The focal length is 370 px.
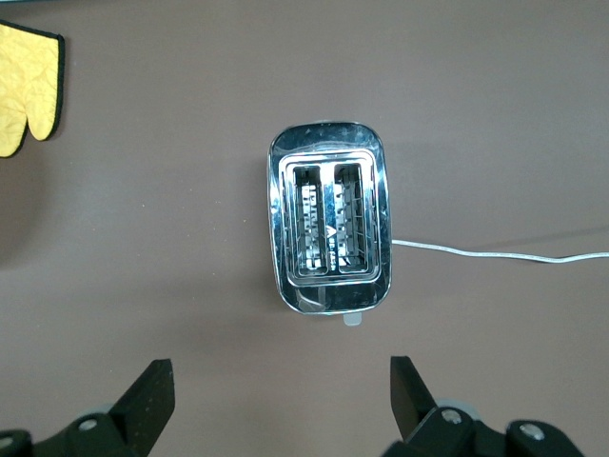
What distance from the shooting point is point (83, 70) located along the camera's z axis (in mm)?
643

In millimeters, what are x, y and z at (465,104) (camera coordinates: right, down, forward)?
(278, -220, 641)

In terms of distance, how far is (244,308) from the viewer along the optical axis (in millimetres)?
661

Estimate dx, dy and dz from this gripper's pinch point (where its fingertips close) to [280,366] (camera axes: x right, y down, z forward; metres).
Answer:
(-0.037, 0.186, 0.501)

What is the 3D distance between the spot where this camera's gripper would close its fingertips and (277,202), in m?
0.327

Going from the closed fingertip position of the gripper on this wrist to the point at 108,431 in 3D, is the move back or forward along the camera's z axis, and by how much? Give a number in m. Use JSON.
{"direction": "back", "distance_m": 0.063}

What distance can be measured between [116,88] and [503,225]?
0.727 metres

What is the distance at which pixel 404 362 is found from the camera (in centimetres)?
13.7

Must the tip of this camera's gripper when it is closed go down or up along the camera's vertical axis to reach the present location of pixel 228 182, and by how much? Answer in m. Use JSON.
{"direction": "up", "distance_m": 0.144}

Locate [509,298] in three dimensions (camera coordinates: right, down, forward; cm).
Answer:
(36.3, 12.3, 65.6)

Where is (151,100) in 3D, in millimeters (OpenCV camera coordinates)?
(-273, -228, 645)

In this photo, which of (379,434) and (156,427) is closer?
(156,427)

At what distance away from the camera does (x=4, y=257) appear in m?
0.657

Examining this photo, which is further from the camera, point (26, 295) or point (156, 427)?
point (26, 295)

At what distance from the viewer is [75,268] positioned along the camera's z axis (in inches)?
25.92

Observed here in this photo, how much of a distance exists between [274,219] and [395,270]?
0.918 ft

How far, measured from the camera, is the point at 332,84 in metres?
0.641

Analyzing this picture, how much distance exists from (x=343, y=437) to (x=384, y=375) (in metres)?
0.139

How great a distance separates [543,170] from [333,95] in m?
0.394

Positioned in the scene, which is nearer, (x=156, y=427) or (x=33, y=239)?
(x=156, y=427)

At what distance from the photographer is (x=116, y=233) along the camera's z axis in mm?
656

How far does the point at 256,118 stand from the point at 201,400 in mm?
518

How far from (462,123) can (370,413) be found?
0.546 m

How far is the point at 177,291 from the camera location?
66.0cm

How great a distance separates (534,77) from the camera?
0.637m
